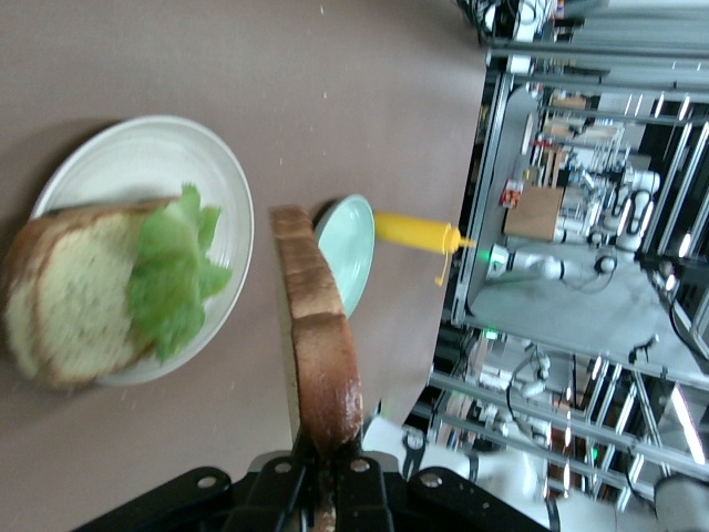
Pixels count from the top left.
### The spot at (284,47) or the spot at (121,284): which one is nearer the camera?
spot at (121,284)

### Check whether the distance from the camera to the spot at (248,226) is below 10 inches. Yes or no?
no

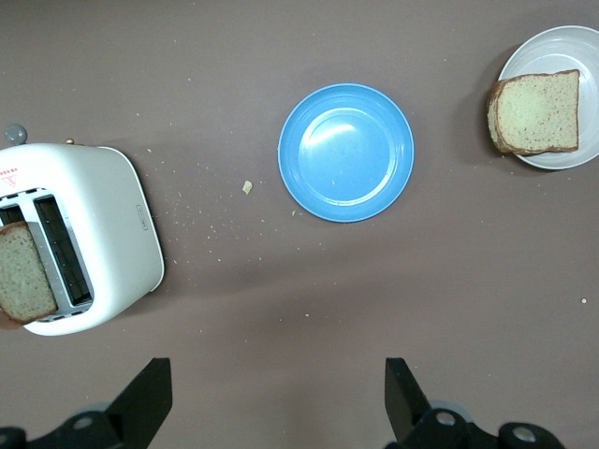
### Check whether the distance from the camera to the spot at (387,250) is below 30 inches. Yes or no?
yes

